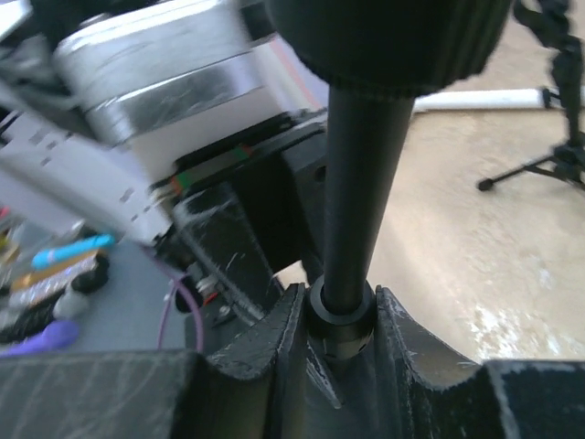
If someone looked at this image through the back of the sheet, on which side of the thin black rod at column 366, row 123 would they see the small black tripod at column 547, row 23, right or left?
left
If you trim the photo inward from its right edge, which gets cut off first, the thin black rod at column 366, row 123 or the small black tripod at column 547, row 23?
the small black tripod
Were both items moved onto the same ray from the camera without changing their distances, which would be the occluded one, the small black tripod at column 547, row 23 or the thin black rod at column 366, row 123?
the small black tripod
